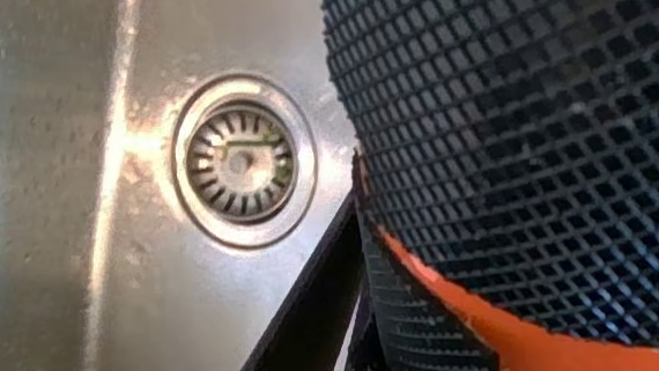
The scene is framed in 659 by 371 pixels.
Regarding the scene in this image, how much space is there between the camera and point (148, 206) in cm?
57.2

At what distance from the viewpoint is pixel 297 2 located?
51.2 cm

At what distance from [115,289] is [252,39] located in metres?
0.210

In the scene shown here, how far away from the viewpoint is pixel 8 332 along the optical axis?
1.795 feet

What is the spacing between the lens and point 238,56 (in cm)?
53.2

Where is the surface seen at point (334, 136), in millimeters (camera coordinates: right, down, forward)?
(6, -32, 506)

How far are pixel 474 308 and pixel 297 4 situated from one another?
459 mm

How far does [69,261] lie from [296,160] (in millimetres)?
180

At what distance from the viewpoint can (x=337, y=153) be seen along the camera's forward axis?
1.657ft

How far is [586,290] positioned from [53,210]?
529 mm

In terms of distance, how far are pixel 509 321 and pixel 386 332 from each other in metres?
0.021

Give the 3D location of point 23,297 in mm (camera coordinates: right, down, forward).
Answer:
(-198, 76, 550)

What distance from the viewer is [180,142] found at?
0.556m

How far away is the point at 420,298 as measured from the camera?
0.078 m

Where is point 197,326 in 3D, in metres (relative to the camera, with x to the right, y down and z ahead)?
(-0.090, 0.100, 0.560)

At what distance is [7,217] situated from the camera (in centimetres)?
52.7

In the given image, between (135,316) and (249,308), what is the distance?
0.303 ft

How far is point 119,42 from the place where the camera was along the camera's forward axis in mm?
562
